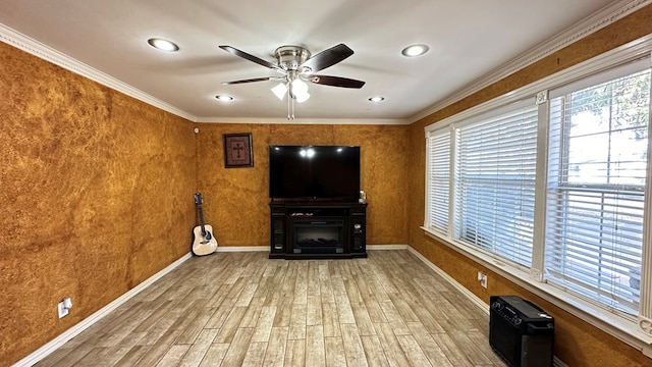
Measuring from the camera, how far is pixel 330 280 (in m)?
3.50

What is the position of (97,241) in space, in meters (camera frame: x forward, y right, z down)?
(2.55, -2.25, 0.57)

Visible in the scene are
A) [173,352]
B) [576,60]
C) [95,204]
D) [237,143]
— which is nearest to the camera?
[576,60]

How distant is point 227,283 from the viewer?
340 cm

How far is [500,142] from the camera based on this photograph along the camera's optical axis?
2533 mm

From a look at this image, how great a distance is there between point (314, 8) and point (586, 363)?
2822mm

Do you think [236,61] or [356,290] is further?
[356,290]

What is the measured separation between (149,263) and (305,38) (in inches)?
131

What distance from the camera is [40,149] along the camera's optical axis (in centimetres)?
203

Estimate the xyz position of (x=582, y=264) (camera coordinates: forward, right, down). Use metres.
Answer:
(1.77, 1.75, 0.55)

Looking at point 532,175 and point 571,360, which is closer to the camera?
point 571,360

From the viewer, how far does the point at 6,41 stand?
5.88 feet

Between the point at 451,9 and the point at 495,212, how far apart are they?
77.8 inches

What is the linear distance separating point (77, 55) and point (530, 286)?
4191mm

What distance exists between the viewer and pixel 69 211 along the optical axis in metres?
2.27

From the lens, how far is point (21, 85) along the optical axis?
190 cm

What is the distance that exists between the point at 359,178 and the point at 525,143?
8.66 ft

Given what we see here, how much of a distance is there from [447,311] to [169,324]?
277 cm

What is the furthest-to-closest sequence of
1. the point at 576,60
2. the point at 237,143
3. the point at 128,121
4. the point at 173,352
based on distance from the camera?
1. the point at 237,143
2. the point at 128,121
3. the point at 173,352
4. the point at 576,60

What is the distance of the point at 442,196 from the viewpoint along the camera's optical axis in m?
3.70

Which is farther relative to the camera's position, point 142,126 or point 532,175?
point 142,126

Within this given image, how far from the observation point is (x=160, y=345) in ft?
7.15

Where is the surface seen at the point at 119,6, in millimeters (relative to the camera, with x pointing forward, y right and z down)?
(1516, -1205, -1032)
